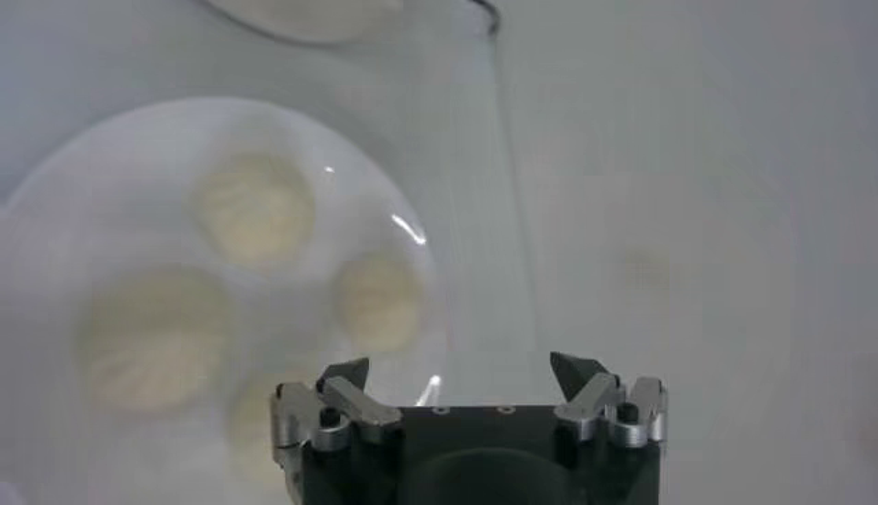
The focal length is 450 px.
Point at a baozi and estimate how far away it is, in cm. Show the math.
Position in the image: (255, 207)
Endpoints: (214, 243), (303, 177)
Apparent span = sqrt((303 - 214)^2 + (243 - 177)^2) = 111 px
Physical span: about 8.7 cm
Distance from the camera = focal length * physical span / apparent span = 450 * 8.7 / 111 = 35.3 cm
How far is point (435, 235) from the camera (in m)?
0.474
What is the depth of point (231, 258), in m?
0.319
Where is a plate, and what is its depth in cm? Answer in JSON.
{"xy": [81, 206], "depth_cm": 25.3}
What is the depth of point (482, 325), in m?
0.494
